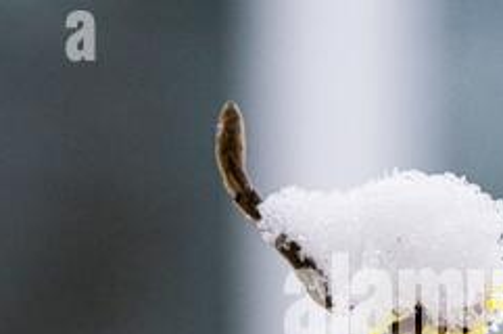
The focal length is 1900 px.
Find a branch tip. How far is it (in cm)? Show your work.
Location: (236, 161)
Edges: (224, 105), (253, 220)
Size in the image = sqrt((253 - 224)^2 + (220 - 105)^2) = 119 px
True size ≈ 1.0 cm
Distance from the camera = focal length * true size / size in the image = 1900 * 1.0 / 119 = 16.0 cm
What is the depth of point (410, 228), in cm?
17.0
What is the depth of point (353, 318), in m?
0.169
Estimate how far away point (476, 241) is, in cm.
17.5
